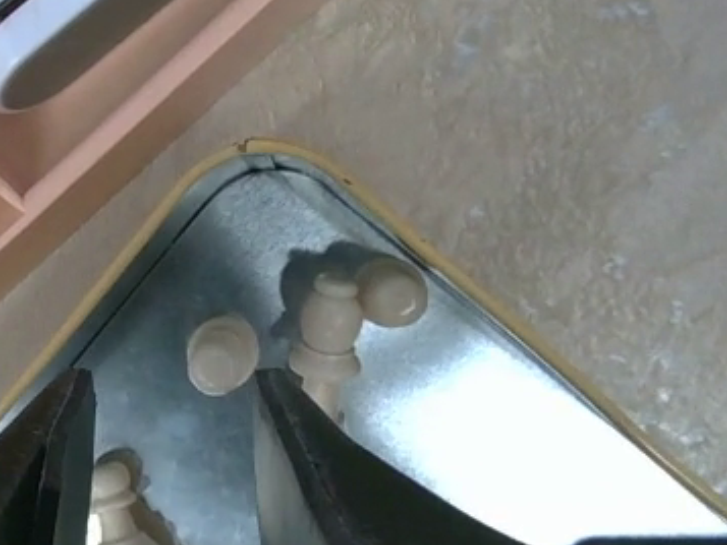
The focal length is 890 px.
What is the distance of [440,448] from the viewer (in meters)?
0.208

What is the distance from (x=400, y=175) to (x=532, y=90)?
3.4cm

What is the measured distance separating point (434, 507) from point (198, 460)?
0.125m

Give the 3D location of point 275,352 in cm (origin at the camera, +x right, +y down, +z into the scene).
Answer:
(-2.1, 1.9, 20.4)

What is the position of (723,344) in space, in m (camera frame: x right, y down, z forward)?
(0.077, 0.016, 0.214)

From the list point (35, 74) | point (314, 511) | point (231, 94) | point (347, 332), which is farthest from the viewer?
point (231, 94)

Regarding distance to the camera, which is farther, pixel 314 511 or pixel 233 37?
pixel 233 37

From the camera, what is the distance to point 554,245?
0.690 feet

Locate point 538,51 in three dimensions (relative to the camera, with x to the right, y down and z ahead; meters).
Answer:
(0.037, -0.049, 0.209)

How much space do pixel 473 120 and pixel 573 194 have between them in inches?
1.08

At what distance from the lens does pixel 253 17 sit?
0.542ft

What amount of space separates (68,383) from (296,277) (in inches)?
3.32

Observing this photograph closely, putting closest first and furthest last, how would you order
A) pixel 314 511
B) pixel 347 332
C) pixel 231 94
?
1. pixel 314 511
2. pixel 347 332
3. pixel 231 94

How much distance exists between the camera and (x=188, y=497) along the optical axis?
0.671ft

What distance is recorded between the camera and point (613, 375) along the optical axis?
0.212 m

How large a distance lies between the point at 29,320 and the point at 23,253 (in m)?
0.028

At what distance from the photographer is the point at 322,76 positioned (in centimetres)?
20.6

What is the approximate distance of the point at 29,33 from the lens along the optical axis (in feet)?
0.488

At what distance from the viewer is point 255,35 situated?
0.179 meters

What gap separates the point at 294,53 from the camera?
0.205 metres

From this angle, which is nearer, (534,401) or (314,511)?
(314,511)

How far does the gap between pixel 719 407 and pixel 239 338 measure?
0.108 m

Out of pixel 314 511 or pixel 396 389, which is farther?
pixel 396 389
